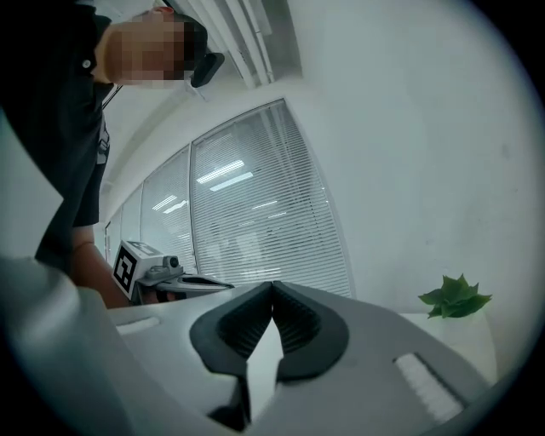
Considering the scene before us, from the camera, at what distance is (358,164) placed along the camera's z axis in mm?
720

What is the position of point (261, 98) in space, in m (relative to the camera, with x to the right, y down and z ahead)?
(-0.104, -1.202, 1.041)

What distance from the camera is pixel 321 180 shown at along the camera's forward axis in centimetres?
80.6

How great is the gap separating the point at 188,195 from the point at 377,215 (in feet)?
4.84

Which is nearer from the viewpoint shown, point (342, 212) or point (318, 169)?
point (342, 212)

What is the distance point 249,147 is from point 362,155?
33.97 inches

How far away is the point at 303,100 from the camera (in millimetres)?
909

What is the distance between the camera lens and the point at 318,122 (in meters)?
0.84

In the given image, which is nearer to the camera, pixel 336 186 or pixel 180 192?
pixel 336 186

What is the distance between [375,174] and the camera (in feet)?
2.17

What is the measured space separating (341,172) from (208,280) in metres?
0.88

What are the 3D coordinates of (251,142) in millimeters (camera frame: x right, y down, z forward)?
(-174, -627, 1005)

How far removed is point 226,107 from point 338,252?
5.765ft

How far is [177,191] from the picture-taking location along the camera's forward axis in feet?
3.75

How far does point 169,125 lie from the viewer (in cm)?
146.9

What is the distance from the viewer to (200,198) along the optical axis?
41.50 inches

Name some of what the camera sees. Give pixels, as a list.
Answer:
- plant [456,298]

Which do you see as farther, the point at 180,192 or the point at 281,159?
the point at 180,192
